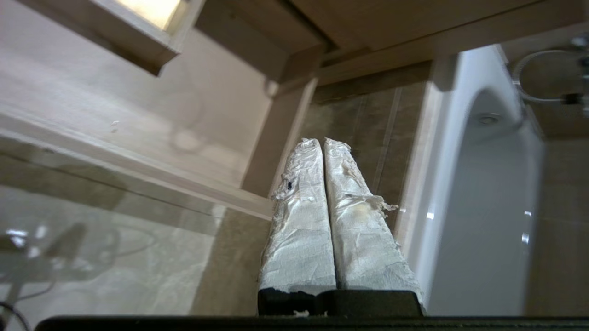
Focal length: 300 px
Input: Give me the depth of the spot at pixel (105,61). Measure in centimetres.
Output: Roughly 49 centimetres.
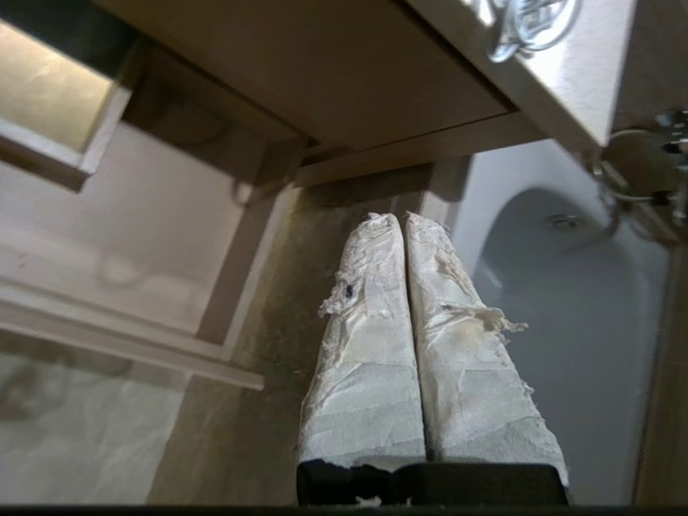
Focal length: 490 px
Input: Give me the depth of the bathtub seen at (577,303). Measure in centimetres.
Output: Roughly 95 centimetres.
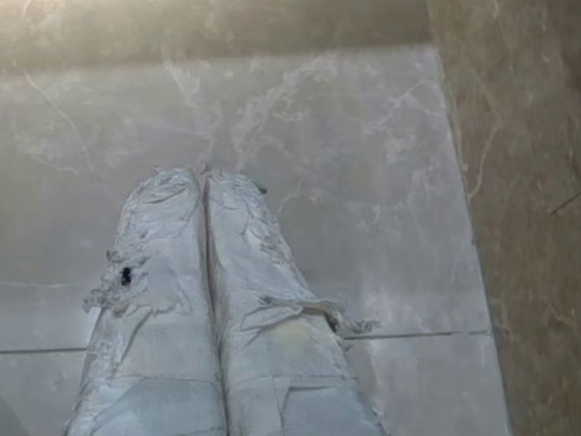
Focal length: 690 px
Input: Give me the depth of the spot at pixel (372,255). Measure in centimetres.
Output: Roughly 75 centimetres.
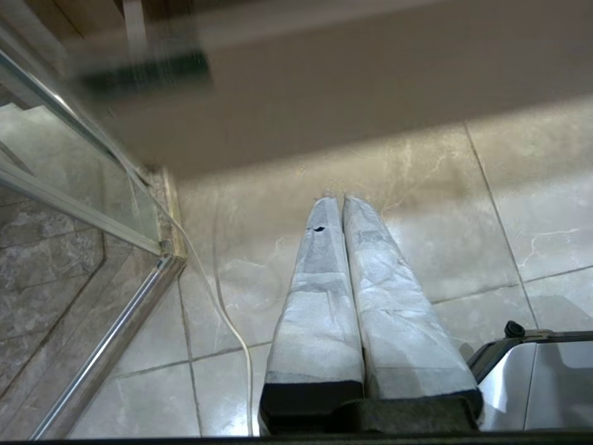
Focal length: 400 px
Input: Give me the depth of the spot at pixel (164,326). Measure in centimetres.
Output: Roughly 69 centimetres.
